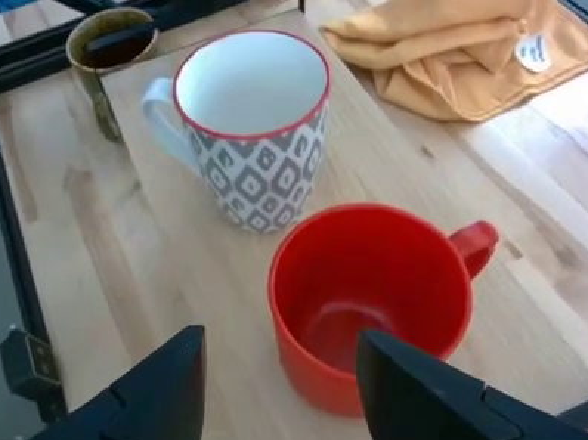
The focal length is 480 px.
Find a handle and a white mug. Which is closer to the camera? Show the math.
Handle: pixel (474, 241), depth ≈ 22.7 cm
White mug: pixel (244, 90), depth ≈ 27.0 cm
Compare the depths: 22.7 < 27.0
Closer to the camera: handle
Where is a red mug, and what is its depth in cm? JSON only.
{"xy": [370, 270], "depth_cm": 25.9}
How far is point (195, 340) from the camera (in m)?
0.097
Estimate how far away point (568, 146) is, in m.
0.525
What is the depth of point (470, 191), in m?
0.509
